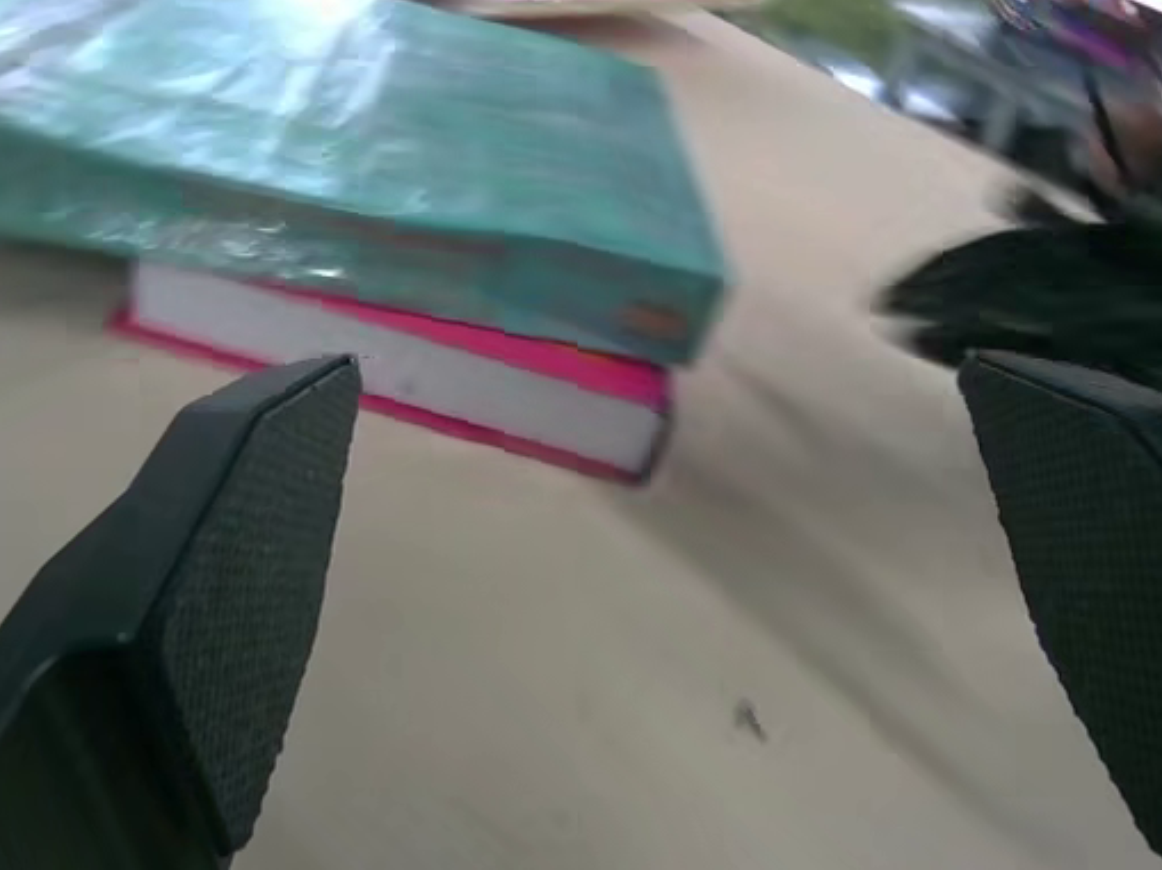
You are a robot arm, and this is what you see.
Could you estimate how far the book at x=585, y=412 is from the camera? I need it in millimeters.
239 mm
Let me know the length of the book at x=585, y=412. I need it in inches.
5.7 in
